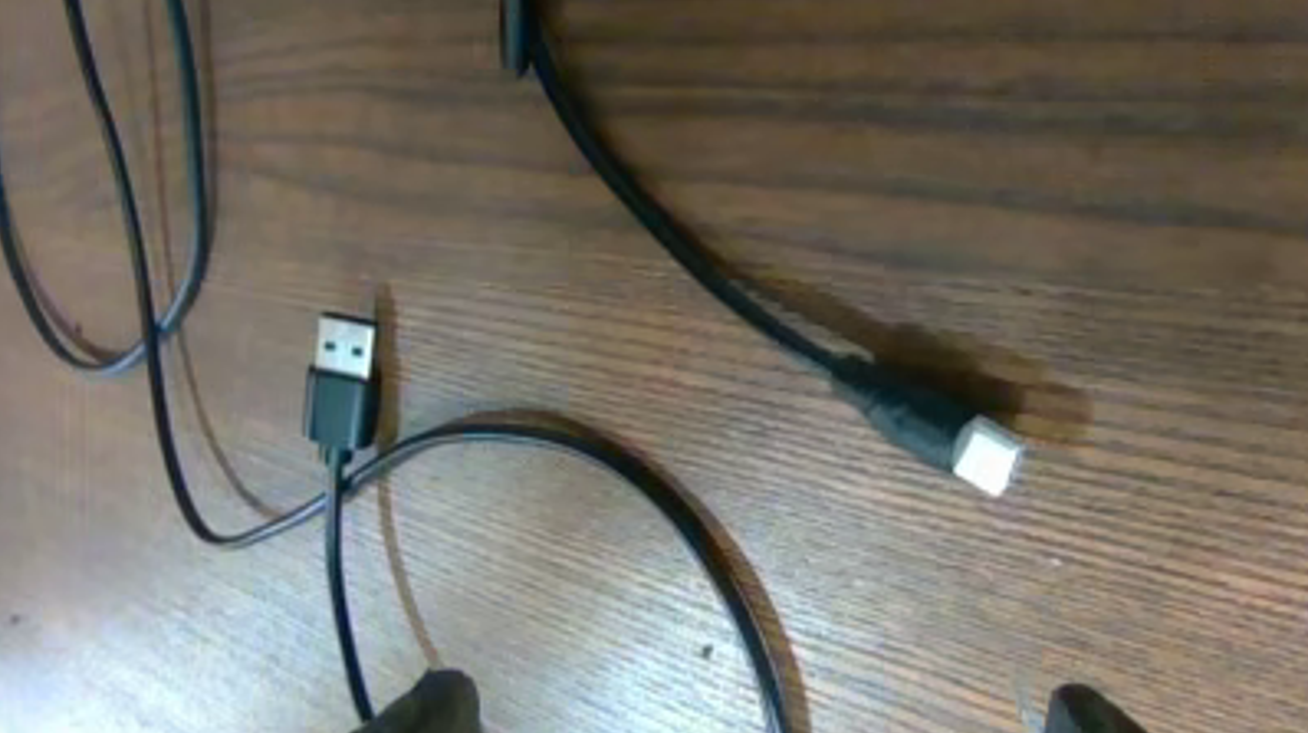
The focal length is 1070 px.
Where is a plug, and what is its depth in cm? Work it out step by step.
Location: (915, 412)
Endpoints: (831, 372), (1014, 469)
Span in the image = sqrt((1014 - 831)^2 + (469 - 372)^2) = 207 px
Actual span: about 3.0 cm
Depth = focal length * actual span / span in the image = 1070 * 3.0 / 207 = 15.5 cm
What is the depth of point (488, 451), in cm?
21.6
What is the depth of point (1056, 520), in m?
0.14
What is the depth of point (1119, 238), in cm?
12.8
